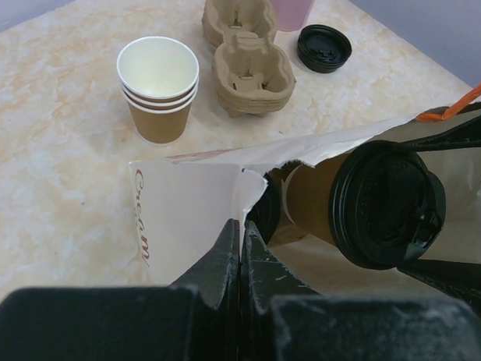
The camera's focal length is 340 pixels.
From the lens, the tabletop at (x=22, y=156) is about 0.414 metres away.
The pulp cup carrier is at a depth of 0.489 metres.
In reality, the loose black lid is 0.091 metres wide.
The depth of the loose black lid is 0.583 metres.
